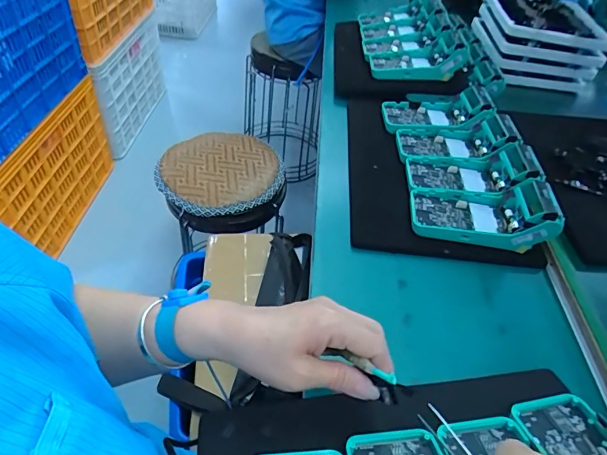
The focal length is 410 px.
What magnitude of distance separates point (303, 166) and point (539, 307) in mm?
1244

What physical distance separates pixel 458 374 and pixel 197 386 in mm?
312

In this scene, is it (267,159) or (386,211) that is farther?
(267,159)

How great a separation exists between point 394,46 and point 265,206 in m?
0.424

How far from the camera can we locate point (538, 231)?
496 mm

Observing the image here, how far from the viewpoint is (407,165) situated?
1.959ft

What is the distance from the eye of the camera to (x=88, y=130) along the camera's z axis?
4.529ft

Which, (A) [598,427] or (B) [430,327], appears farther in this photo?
(B) [430,327]

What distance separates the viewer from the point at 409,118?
0.690 meters

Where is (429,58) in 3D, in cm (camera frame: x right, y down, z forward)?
(24.2, -32.3, 78.2)

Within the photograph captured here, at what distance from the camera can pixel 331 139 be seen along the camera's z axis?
68.4cm

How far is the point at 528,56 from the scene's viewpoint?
811 mm

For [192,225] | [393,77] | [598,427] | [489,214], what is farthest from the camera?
[192,225]

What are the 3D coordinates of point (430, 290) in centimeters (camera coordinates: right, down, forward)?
(15.0, 7.4, 48.0)

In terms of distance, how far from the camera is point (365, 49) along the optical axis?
0.832m

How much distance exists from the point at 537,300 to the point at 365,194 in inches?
9.84

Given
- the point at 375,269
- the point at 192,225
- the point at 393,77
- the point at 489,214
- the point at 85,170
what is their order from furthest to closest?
the point at 85,170, the point at 192,225, the point at 393,77, the point at 489,214, the point at 375,269

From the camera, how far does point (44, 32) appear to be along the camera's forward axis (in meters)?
1.129

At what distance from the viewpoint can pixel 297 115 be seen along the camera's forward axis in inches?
61.91

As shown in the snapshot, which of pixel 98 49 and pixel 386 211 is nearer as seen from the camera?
pixel 386 211

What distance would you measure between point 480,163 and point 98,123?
1.318 m

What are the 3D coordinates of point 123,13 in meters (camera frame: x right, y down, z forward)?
(-0.670, -0.797, 1.518)

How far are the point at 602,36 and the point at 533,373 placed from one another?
727 mm
